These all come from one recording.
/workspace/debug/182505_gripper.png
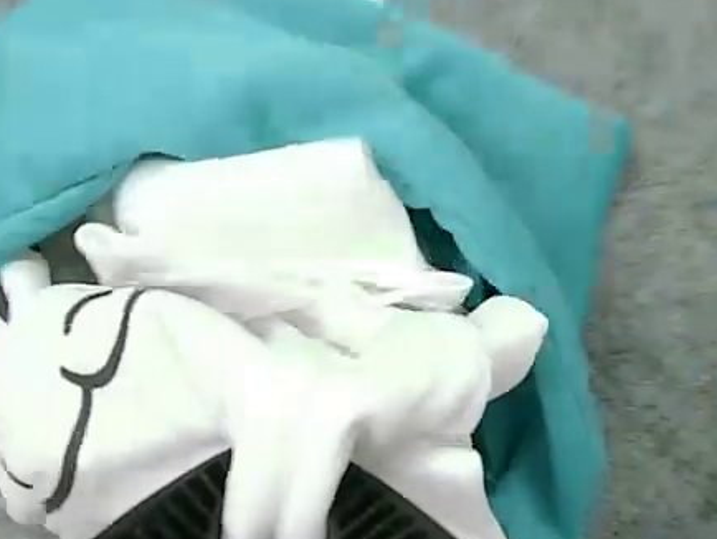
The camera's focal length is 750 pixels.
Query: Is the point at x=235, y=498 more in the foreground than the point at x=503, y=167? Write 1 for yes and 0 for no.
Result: 1
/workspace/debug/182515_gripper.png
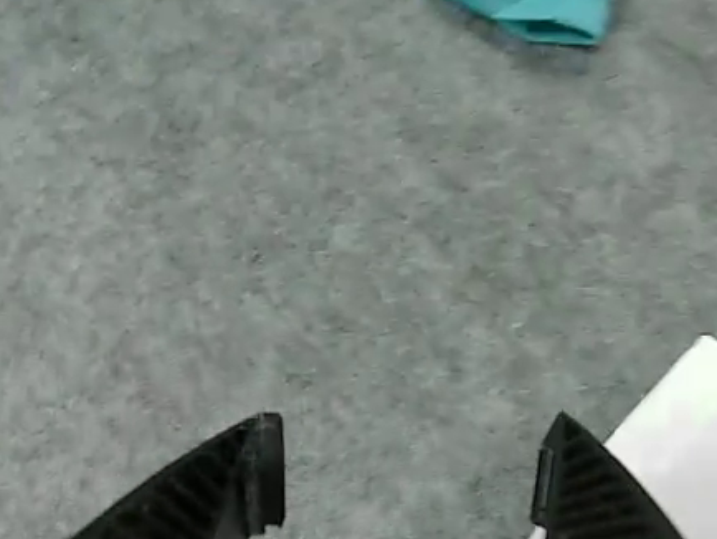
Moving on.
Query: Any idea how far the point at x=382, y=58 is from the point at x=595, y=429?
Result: 131 mm
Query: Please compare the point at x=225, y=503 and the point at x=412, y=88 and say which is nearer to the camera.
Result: the point at x=225, y=503
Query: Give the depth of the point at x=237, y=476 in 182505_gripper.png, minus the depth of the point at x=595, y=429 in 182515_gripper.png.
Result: -117 mm
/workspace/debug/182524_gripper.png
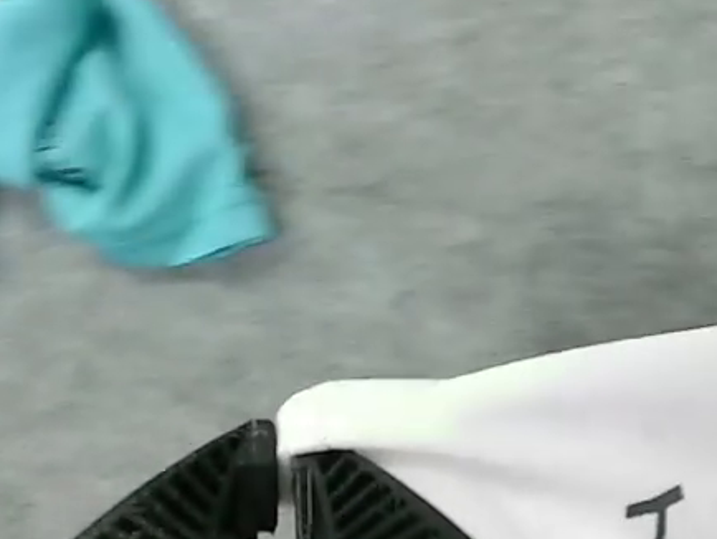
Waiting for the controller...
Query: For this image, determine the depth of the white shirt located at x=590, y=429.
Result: 143 mm
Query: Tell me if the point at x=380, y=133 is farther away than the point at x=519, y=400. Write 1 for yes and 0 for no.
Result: 1
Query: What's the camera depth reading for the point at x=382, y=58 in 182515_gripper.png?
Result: 242 mm
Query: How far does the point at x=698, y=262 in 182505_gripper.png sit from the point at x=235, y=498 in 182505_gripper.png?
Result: 172 mm
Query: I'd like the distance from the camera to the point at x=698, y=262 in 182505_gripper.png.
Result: 230 mm
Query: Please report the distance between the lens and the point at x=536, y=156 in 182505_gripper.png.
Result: 220 mm
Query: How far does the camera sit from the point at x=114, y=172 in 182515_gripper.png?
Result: 238 mm
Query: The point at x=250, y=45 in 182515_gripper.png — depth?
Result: 243 mm
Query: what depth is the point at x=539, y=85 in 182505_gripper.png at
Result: 224 mm
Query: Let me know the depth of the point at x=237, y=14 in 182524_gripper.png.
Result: 246 mm
